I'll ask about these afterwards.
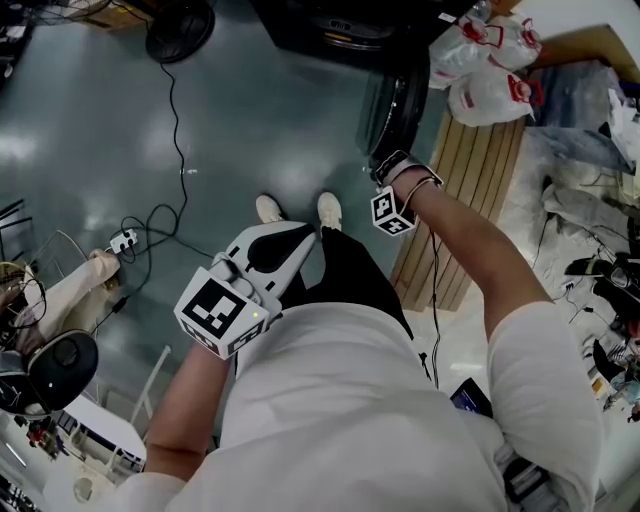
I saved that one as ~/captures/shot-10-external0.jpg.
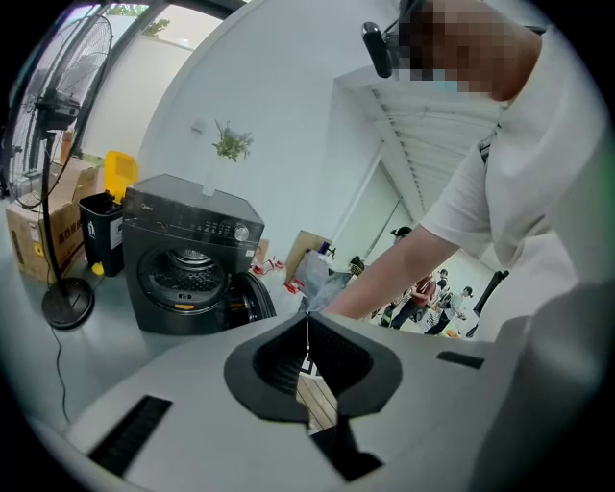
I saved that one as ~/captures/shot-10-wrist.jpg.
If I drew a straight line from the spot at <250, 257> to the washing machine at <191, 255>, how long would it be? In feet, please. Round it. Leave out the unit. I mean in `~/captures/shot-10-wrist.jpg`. 2
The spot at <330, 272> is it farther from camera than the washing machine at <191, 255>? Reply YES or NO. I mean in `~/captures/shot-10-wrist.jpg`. YES
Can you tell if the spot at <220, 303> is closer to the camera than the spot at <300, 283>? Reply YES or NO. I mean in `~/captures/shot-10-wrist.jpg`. YES
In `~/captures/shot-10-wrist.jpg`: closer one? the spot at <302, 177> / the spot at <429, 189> spot at <302, 177>
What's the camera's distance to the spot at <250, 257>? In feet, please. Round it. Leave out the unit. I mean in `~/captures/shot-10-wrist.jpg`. 2
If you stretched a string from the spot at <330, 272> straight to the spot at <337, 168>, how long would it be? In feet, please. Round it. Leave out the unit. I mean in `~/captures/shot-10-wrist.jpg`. 4
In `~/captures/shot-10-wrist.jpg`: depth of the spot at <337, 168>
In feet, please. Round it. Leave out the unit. 5
